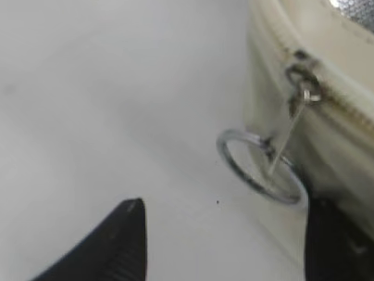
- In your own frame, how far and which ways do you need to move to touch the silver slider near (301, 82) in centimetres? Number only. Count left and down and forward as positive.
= -1.5, -4.7, -1.0
